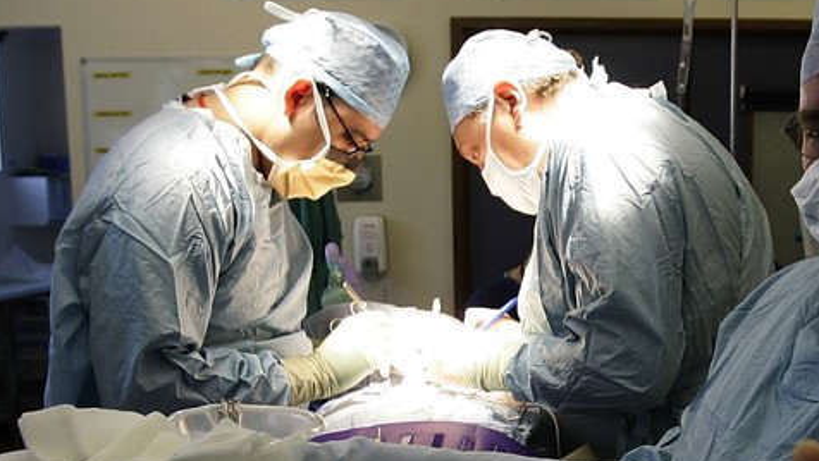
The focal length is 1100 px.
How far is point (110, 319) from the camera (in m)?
1.400
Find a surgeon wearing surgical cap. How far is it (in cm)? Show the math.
Position in the image: (599, 241)
Endpoints: (541, 31), (651, 441)
Apparent size = √((651 − 541)² + (441 − 31)²) = 424 px
True size ≈ 59.7 cm
Distance = focal length × true size / apparent size = 1100 × 59.7 / 424 = 154.9 cm
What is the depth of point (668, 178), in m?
1.496
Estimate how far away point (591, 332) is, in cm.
146.6
